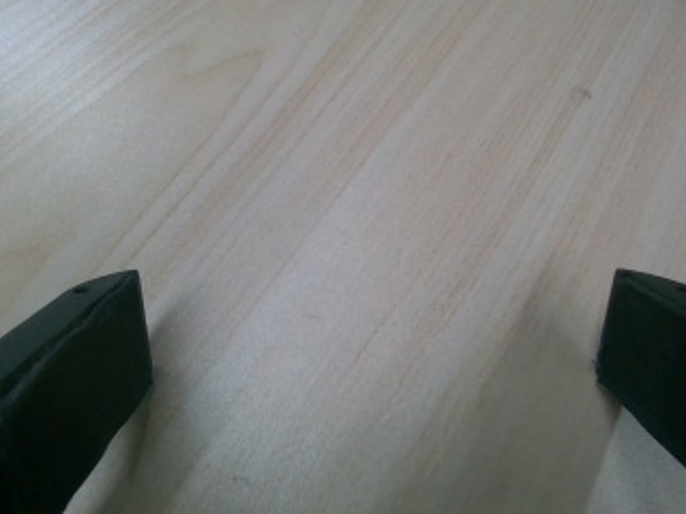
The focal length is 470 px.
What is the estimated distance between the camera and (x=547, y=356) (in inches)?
3.96

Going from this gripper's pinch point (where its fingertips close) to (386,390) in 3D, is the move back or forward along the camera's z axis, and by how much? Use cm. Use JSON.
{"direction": "back", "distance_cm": 1.8}

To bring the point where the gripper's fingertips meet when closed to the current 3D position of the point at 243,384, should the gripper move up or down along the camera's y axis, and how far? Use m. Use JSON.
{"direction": "down", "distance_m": 0.019}

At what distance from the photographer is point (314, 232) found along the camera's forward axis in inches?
4.41

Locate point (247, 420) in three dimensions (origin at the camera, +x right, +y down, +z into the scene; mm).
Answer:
(-19, 33, 92)

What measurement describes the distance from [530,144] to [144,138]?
0.10 meters

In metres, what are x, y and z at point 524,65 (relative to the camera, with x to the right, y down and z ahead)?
(0.054, -0.058, 0.141)

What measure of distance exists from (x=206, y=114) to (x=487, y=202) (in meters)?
0.08

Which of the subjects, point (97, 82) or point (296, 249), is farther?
point (97, 82)

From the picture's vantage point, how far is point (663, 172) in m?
0.12

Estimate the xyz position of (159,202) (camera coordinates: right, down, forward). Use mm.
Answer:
(-46, -14, 114)

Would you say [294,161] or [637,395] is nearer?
[637,395]

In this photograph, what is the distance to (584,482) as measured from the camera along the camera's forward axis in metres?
0.09

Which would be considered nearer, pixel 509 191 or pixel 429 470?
pixel 429 470

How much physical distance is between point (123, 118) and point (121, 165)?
17 millimetres

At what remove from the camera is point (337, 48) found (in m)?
0.14

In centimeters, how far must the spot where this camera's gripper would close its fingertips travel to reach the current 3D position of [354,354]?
2.0

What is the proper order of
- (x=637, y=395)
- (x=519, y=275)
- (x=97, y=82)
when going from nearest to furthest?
(x=637, y=395), (x=519, y=275), (x=97, y=82)

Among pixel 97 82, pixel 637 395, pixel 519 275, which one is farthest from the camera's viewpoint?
pixel 97 82

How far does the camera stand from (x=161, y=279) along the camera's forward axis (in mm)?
105

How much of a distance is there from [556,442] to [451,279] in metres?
0.04

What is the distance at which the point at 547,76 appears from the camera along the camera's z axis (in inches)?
5.49

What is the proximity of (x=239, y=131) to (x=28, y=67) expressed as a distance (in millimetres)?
69

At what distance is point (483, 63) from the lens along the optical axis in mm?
141

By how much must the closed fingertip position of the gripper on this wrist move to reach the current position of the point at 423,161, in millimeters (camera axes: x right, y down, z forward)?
(16, -33, 9)

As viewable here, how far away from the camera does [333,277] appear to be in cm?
10.7

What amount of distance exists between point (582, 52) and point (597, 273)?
0.08 metres
